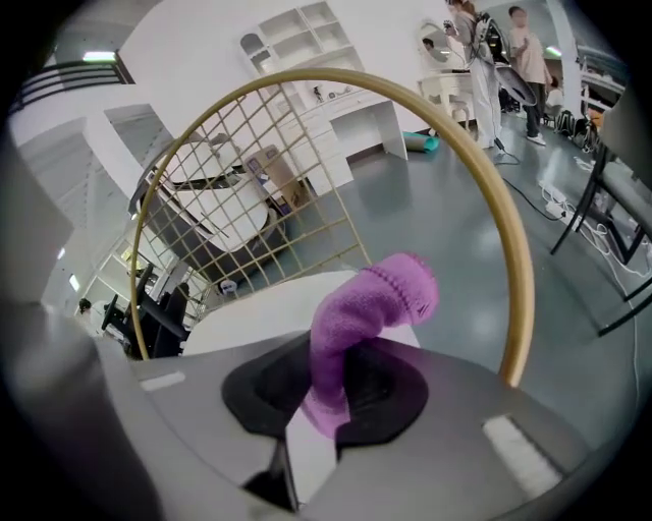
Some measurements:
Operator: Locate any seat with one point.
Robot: column 260, row 310
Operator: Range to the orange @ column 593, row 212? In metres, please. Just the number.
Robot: Orange not found
